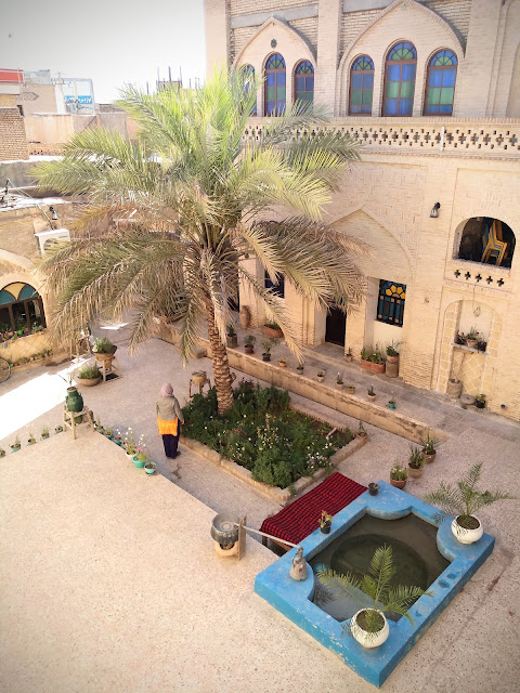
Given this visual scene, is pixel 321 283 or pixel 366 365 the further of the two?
pixel 366 365

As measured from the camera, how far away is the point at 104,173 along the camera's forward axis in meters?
8.38

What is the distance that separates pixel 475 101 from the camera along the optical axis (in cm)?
989

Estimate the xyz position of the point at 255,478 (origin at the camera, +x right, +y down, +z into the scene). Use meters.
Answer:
(-0.07, 2.00, 8.87)

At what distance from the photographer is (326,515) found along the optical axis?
23.7ft

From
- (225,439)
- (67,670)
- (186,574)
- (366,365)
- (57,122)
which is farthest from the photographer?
(57,122)

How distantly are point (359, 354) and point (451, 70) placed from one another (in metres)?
5.58

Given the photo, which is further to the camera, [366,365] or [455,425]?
[366,365]

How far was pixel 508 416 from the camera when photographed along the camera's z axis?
33.2 ft

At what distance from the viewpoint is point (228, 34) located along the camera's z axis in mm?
13508

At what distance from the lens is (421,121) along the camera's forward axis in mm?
9844

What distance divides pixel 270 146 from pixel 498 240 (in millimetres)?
4469

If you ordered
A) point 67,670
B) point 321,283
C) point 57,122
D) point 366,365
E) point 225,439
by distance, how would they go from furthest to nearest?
point 57,122 > point 366,365 > point 225,439 > point 321,283 > point 67,670

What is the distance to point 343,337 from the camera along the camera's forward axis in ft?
43.1

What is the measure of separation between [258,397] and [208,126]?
4.89m

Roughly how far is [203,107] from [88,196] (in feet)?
8.05

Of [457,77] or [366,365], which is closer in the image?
[457,77]

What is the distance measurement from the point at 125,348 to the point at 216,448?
5.39 metres

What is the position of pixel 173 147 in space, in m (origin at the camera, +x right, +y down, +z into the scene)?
(-1.25, -2.89, 8.48)

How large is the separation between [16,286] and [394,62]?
28.9 ft

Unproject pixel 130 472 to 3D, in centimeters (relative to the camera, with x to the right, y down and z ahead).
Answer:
(-196, 191, 883)

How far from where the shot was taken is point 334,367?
12320 mm

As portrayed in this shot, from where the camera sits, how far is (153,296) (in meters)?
8.85
